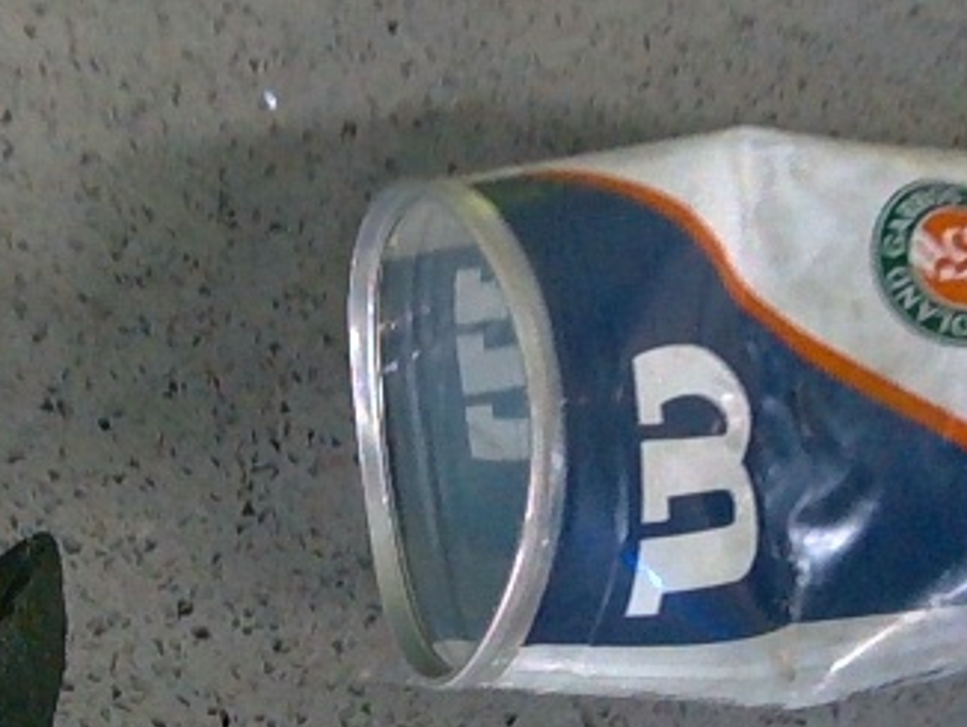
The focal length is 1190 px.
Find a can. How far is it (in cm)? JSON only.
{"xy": [743, 413], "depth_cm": 17.0}
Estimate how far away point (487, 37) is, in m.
0.246
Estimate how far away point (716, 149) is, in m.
0.197
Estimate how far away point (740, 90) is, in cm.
26.2
